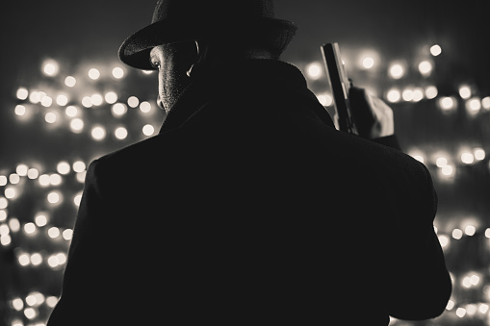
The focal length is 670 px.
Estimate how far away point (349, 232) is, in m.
0.849
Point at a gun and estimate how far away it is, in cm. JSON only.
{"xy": [339, 87], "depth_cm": 123.7}
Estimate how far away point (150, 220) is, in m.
0.790
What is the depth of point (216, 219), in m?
0.807
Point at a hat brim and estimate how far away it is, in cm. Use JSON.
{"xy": [195, 30], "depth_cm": 94.5}
